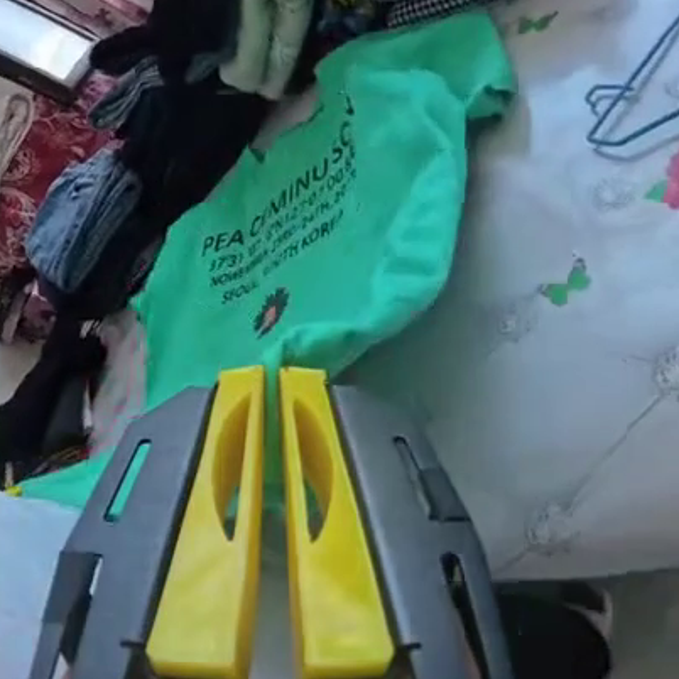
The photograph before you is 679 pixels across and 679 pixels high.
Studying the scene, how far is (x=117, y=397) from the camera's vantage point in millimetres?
991

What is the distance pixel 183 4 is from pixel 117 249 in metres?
0.627

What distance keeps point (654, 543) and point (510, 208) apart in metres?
0.304

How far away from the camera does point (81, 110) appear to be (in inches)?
69.68

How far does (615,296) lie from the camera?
0.330m

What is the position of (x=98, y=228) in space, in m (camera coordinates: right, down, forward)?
(-0.573, -0.280, 1.035)

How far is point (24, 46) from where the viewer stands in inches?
65.44

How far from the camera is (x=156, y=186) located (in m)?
1.066

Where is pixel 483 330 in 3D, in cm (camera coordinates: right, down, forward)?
(12.2, -0.9, 39.6)

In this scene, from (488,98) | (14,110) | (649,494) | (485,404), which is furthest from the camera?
(14,110)

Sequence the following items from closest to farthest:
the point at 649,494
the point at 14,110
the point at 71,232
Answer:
1. the point at 649,494
2. the point at 71,232
3. the point at 14,110

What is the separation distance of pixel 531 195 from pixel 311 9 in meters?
0.572

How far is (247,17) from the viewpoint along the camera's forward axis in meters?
0.725

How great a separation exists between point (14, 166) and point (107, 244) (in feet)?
3.166

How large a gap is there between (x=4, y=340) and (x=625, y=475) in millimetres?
2123

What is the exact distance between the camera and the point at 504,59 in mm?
500

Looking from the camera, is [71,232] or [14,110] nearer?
[71,232]

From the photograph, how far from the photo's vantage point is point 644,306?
0.311 m

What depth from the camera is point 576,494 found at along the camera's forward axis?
29.5 cm

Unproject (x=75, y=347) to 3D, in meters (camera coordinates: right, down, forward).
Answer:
(-0.710, 0.012, 1.147)

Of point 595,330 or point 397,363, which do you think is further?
point 397,363

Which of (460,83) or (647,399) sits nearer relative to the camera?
(647,399)

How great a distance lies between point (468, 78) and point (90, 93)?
198.2 cm
